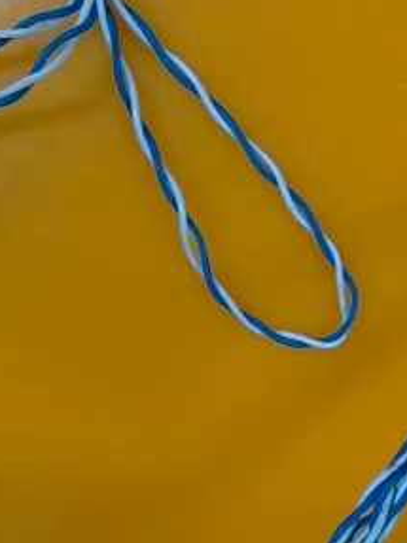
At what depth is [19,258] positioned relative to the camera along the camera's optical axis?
0.13 metres

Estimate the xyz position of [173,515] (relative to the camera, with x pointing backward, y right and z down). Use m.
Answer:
(-0.141, -0.006, 0.047)

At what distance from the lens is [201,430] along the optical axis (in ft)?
0.44

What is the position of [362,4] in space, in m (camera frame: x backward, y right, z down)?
(-0.114, 0.024, -0.040)

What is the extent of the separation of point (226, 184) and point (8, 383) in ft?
0.18

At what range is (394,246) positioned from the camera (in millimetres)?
122

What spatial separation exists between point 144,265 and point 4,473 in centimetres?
5.1

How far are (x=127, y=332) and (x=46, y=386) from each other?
0.02 m

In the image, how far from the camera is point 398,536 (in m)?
0.14

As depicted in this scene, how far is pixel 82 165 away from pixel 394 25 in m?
0.05

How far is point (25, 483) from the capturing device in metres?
0.14

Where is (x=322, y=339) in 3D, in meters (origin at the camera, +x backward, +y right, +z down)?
(-0.127, 0.020, 0.012)

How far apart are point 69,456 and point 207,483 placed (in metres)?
0.03

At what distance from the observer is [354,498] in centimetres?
13.6

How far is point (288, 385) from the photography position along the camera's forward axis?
131 mm

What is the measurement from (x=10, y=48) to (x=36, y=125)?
0.01 metres

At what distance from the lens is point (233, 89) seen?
0.391ft

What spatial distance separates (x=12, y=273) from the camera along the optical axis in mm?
132
